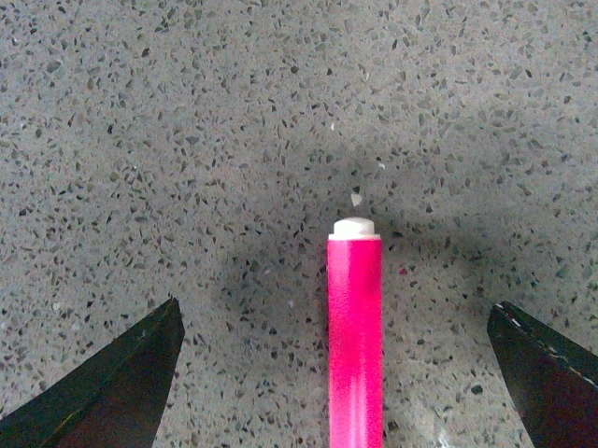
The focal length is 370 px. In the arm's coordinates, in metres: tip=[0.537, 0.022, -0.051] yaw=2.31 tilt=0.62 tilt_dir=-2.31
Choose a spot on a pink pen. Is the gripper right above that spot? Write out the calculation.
Pink pen: at (353, 243)
Going straight down, the gripper lands at: (328, 311)
Error right in the picture ≈ 0.006 m
Error up in the picture ≈ 0.017 m
Picture right, in the arm's axes = (cos(yaw), sin(yaw)) = (cos(2.31), sin(2.31)) = (-0.674, 0.739)
Picture up, in the arm's axes = (-sin(yaw), cos(yaw)) = (-0.739, -0.674)
Move = error right · picture right + error up · picture up = 0.006 · (-0.674, 0.739) + 0.017 · (-0.739, -0.674) = (-0.017, -0.007) m
Target = tip + move = (0.537, 0.022) + (-0.017, -0.007) = (0.520, 0.015) m
Length of the move = √((-0.017)² + (-0.007)²) = 0.018 m
Lined up (within 0.02 m)? 0.018 < 0.02, so yes
